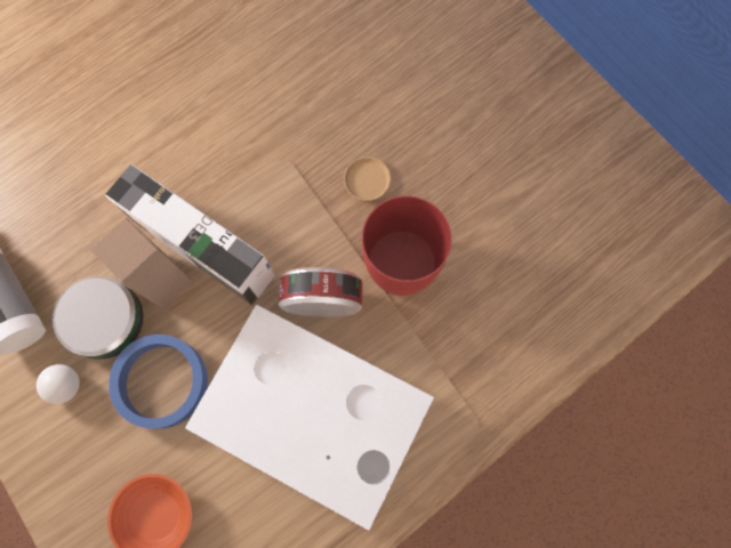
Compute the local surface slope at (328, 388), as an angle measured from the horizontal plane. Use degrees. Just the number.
0
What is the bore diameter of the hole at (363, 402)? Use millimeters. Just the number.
35
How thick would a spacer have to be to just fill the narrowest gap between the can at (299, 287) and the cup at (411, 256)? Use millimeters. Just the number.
11
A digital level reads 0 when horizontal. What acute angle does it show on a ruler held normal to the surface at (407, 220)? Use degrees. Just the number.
6
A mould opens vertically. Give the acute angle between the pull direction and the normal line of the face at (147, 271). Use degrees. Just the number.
90
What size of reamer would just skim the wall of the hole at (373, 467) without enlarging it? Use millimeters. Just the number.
32
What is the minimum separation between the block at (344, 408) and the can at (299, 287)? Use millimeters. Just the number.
8
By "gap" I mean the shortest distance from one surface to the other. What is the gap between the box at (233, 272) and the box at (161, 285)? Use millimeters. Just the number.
8
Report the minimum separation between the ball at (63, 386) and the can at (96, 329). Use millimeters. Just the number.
15
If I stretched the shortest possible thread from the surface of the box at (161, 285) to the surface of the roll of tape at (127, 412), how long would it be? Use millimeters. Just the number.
32
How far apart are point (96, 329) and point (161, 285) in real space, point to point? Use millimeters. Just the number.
82
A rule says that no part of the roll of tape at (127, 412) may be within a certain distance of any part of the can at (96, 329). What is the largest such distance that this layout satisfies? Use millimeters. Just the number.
4
